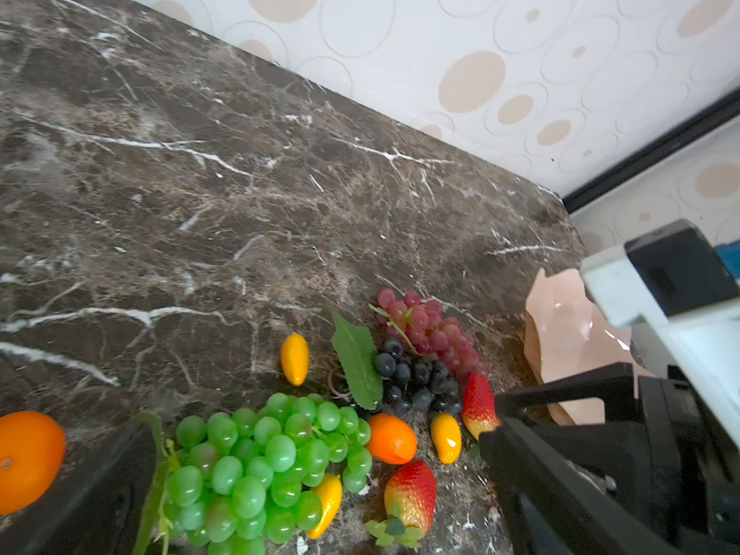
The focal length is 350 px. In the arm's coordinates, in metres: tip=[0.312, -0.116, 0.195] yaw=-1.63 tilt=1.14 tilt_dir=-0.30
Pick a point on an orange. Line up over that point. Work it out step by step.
Orange: pixel (12, 456)
Where the gripper would land: (199, 476)
Error right in the picture ≈ -0.093 m
Error up in the picture ≈ 0.007 m
Picture right, in the arm's axes = (cos(yaw), sin(yaw)) = (cos(-1.63), sin(-1.63)) = (-0.059, -0.998)
Picture up, in the arm's axes = (-sin(yaw), cos(yaw)) = (0.998, -0.059)
Move = error right × picture right + error up × picture up = -0.093 × (-0.059, -0.998) + 0.007 × (0.998, -0.059) = (0.012, 0.092) m
Goal = tip + move = (0.312, -0.116) + (0.012, 0.092) = (0.324, -0.024) m
Length of the move = √(0.012² + 0.092²) = 0.093 m
Lined up before the move (within 0.02 m)? 0.093 ≥ 0.02, so no
